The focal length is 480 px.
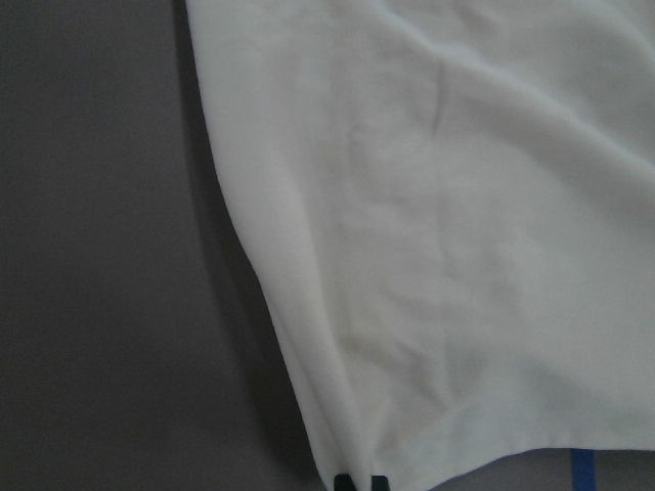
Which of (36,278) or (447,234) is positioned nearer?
(36,278)

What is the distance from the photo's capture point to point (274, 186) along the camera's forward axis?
161 mm

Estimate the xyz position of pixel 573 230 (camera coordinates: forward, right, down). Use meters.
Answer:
(0.189, 0.098, -0.007)

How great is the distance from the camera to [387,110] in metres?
0.174

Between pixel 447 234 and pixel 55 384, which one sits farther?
pixel 447 234

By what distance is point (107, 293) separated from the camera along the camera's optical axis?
0.154 meters

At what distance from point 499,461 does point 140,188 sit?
0.164 metres

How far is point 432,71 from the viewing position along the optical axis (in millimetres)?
177

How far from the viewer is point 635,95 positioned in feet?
0.641

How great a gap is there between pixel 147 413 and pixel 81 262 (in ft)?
0.176

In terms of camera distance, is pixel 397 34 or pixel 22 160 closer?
pixel 22 160

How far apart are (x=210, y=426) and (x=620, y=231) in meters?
0.174

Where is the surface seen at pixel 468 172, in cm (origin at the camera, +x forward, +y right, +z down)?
(18.1, 5.3, -2.9)

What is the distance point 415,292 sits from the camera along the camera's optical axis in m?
0.172

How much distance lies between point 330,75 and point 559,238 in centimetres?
10.9

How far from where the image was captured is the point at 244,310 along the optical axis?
16.3 cm

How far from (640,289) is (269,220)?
152 mm

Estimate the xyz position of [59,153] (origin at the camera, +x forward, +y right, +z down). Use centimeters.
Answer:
(15.3, -8.6, -3.0)

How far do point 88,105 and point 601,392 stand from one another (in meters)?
0.210

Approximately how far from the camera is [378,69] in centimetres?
17.5

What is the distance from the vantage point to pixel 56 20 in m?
0.154
